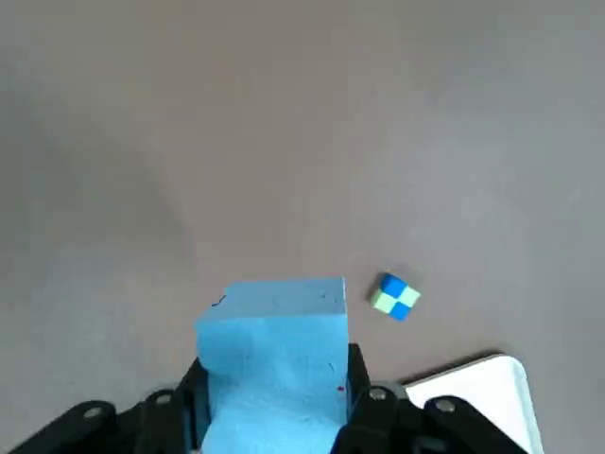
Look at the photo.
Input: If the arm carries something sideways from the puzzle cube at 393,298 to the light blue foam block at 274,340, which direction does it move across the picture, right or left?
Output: left
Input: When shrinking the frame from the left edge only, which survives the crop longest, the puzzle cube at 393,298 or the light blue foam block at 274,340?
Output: the puzzle cube
